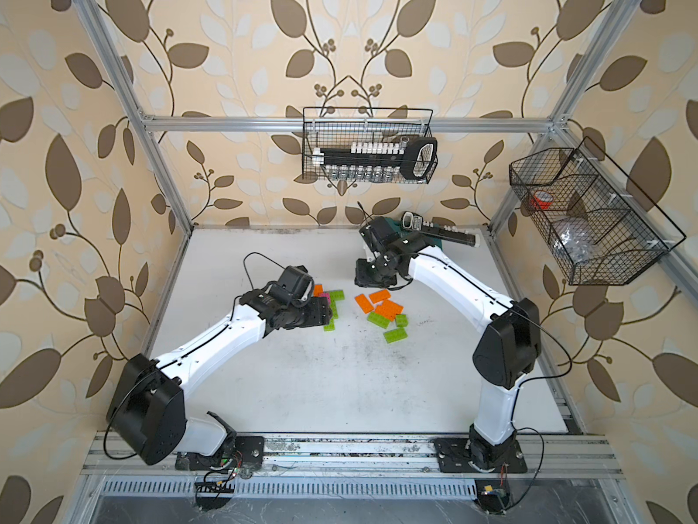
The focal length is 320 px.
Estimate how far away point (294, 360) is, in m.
0.912
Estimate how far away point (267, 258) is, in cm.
75.1
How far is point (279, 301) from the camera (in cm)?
64.5
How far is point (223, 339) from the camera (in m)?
0.505
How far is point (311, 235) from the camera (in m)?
1.218
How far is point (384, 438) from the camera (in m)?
0.787
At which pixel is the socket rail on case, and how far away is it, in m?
(410, 221), 1.161 m
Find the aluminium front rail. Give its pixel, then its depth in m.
(389, 456), 0.767 m
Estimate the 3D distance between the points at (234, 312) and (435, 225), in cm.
85.6
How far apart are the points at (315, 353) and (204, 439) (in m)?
0.389
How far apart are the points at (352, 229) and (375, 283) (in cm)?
48.8
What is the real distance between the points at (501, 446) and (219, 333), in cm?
58.7
